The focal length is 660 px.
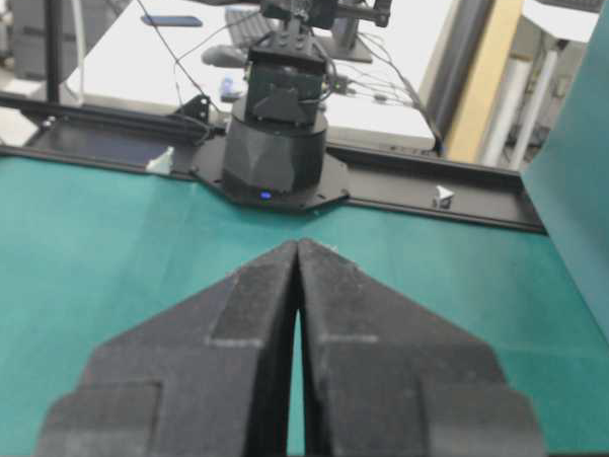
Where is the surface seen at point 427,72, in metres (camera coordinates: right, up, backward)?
(0.395, 0.504, -2.141)

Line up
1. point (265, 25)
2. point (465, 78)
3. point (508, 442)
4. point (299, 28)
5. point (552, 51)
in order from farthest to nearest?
point (465, 78) → point (552, 51) → point (265, 25) → point (299, 28) → point (508, 442)

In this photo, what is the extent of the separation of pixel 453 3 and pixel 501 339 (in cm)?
165.5

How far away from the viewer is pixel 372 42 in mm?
1582

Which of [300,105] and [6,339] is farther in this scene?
[300,105]

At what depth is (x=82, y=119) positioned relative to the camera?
87.2cm

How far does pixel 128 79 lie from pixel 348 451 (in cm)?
106.7

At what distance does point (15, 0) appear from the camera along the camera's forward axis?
2.742 m

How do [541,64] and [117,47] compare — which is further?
[541,64]

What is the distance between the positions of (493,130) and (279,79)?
154.7cm

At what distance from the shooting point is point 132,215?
699 mm

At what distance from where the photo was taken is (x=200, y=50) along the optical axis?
1301 mm

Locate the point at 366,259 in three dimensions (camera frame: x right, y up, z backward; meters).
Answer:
(0.066, -0.033, -0.704)

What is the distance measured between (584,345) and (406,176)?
1.090ft

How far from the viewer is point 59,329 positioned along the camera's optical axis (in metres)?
0.528

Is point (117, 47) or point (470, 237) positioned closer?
point (470, 237)

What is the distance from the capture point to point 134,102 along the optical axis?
1.006 m

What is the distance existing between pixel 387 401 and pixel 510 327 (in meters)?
0.606

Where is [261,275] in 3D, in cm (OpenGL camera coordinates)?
(-0.8, -0.9, -12.7)

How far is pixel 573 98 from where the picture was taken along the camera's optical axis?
831 mm

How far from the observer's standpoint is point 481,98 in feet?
6.851

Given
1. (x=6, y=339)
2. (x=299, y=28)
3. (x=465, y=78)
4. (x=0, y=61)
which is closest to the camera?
(x=6, y=339)

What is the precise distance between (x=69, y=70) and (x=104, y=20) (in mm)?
1882
